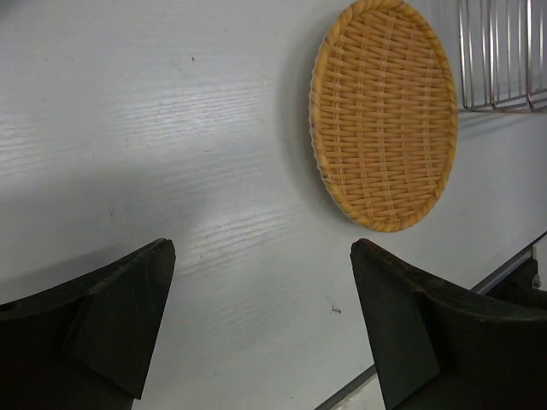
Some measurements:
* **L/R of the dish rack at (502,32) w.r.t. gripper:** Right
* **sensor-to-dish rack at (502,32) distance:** 39.7 centimeters
